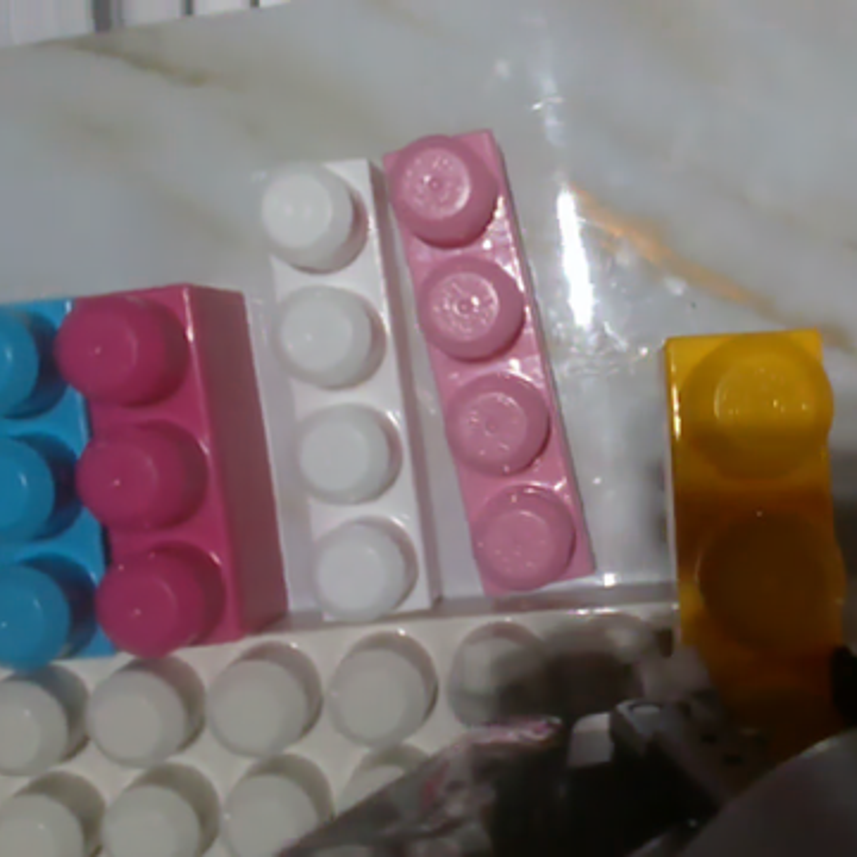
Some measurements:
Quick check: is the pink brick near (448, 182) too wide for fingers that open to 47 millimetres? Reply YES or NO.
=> NO
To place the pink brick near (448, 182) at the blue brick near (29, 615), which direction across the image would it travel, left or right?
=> left
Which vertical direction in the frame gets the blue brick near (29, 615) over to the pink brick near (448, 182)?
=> up
